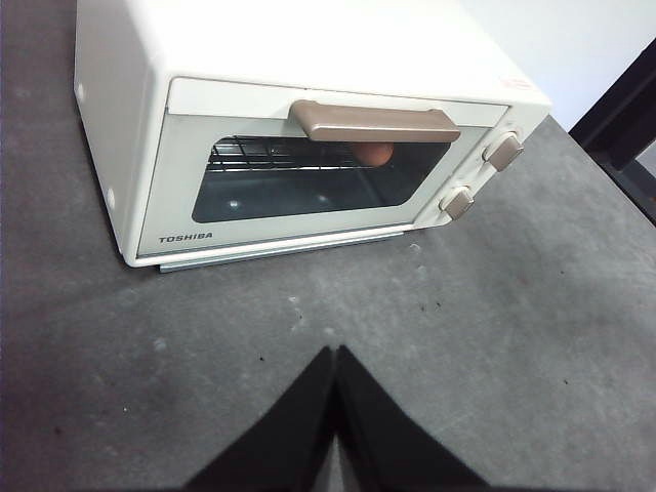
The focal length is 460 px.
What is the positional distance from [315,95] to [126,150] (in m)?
0.125

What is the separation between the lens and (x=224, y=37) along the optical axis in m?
0.270

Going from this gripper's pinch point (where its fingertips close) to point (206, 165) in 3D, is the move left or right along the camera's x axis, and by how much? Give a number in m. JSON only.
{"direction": "left", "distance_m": 0.085}

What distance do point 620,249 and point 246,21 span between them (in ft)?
2.390

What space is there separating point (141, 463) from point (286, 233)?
209 mm

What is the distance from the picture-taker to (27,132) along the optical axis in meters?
0.427

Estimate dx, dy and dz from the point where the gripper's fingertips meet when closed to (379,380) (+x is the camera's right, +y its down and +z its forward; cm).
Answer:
(3.8, 9.1, 29.5)

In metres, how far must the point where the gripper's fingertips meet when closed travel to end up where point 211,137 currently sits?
0.202

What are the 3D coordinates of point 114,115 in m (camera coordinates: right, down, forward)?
(-0.149, -0.088, 0.314)

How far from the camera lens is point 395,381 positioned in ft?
1.393

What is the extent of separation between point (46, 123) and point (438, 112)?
362 millimetres

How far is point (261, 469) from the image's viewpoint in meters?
0.070

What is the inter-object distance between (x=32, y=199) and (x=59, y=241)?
48mm

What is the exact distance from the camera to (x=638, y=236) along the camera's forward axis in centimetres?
83.3

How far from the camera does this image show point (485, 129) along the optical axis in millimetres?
417

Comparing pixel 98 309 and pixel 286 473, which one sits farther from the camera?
pixel 98 309

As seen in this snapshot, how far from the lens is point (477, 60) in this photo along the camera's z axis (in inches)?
16.41

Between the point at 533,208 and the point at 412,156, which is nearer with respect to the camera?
the point at 412,156

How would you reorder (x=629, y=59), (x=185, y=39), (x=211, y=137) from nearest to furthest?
(x=185, y=39) → (x=211, y=137) → (x=629, y=59)

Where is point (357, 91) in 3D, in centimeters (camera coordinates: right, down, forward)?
(1.4, -10.1, 30.4)

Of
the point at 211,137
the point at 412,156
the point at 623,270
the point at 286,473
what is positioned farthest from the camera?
the point at 623,270

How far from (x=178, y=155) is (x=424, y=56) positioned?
214 millimetres

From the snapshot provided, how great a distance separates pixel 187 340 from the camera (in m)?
0.368

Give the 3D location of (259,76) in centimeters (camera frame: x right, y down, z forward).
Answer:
(-4.3, -9.6, 26.3)

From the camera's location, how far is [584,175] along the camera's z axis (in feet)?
2.977

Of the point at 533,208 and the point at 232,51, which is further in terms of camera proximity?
the point at 533,208

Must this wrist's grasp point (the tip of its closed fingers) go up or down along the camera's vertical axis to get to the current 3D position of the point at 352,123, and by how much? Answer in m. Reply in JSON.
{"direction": "up", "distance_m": 0.107}
